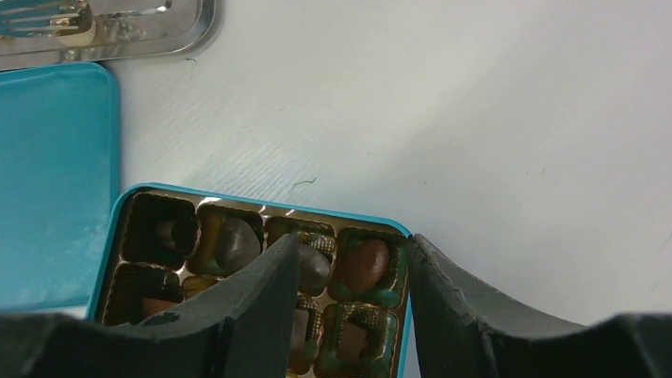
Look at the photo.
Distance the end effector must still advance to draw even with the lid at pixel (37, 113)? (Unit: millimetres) 171 mm forward.
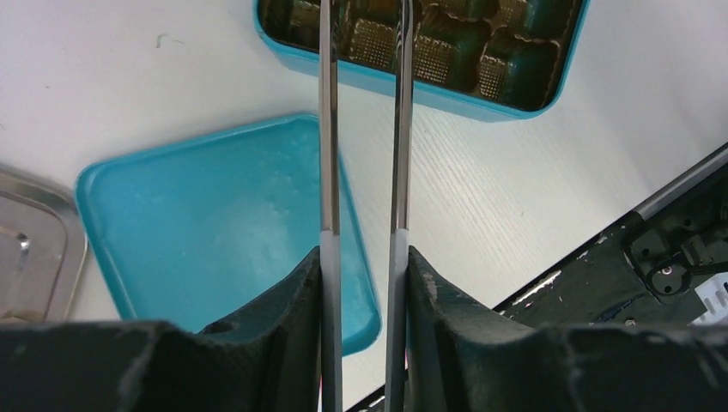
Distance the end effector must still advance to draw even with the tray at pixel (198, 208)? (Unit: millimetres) 90 mm forward.
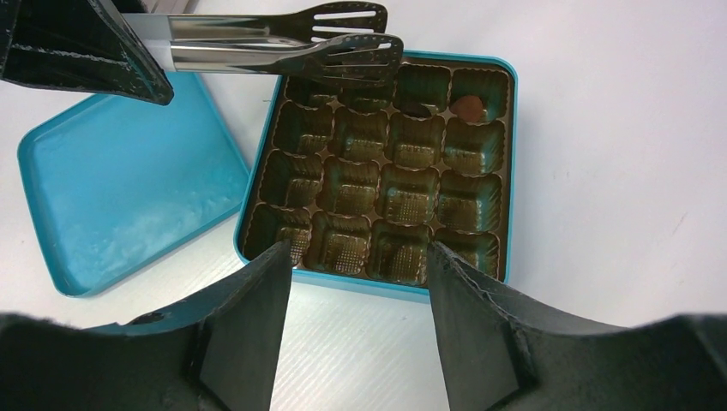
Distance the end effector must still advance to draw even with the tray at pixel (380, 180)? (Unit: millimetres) 116 mm forward.
